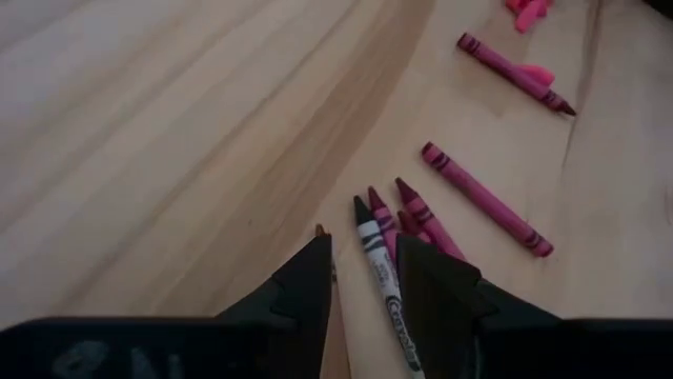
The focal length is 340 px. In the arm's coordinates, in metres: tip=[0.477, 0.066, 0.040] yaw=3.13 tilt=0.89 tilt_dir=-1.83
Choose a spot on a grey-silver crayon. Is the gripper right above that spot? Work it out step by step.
Grey-silver crayon: pixel (384, 286)
Going straight down, the gripper lands at: (338, 280)
Offset right in the picture ≈ 0.019 m
Offset up in the picture ≈ -0.002 m
Picture right, in the arm's axes = (cos(yaw), sin(yaw)) = (cos(3.13), sin(3.13)) = (-1.000, 0.012)
Picture up, in the arm's axes = (-sin(yaw), cos(yaw)) = (-0.012, -1.000)
Move = offset right · picture right + offset up · picture up = 0.019 · (-1.000, 0.012) + (-0.002) · (-0.012, -1.000) = (-0.019, 0.002) m
Target = tip + move = (0.477, 0.066) + (-0.019, 0.002) = (0.458, 0.068) m
Length of the move = √((-0.019)² + 0.002²) = 0.019 m
Lined up (within 0.02 m)? 0.019 < 0.02, so yes
